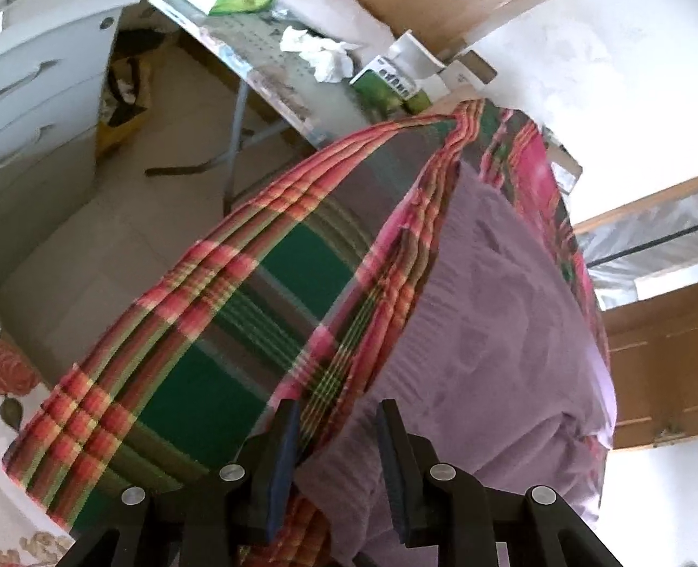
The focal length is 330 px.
Tell me the distance from the viewpoint to the folding table at [257, 63]. Measure in cm. Format: JSON
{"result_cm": 36.1}
Need to know if the red-and-green plaid cloth at [247, 340] is further from the camera than the purple garment at [506, 329]. Format: JSON
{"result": false}
What's the range from the camera to the surface at [539, 355]? Measure in cm. Format: JSON
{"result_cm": 25.9}
Of the surface at [317, 67] and the surface at [196, 195], which sits deeper in the scene? Format: JSON
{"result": "surface at [196, 195]"}
